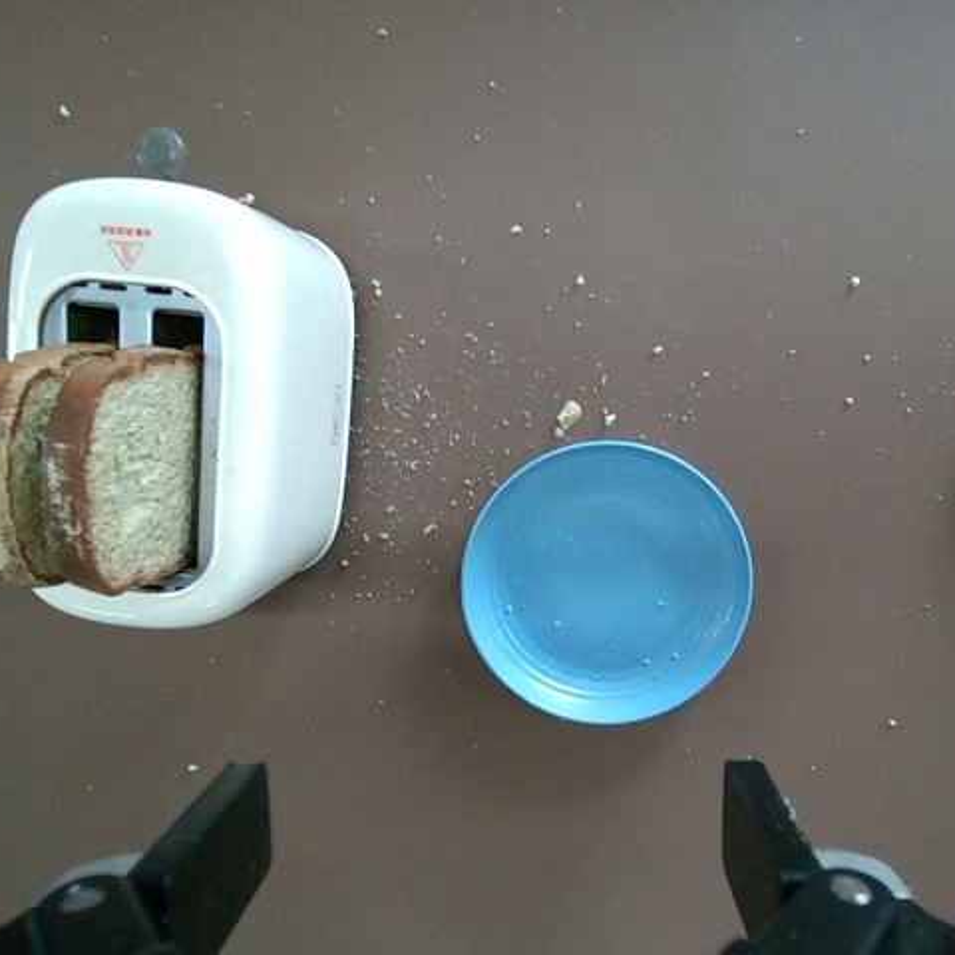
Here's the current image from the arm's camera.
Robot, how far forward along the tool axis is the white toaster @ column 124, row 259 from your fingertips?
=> ~20.9 centimetres
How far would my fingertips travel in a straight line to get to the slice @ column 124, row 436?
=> ~24.9 centimetres
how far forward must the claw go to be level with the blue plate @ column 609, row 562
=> ~37.4 centimetres
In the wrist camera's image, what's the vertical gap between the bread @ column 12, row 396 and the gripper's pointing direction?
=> 8.5 centimetres up
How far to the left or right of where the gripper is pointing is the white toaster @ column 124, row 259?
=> 18.9 centimetres left
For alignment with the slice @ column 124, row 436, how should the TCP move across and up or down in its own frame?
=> 17.0 centimetres left, then 6.9 centimetres up
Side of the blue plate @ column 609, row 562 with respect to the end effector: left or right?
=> Right
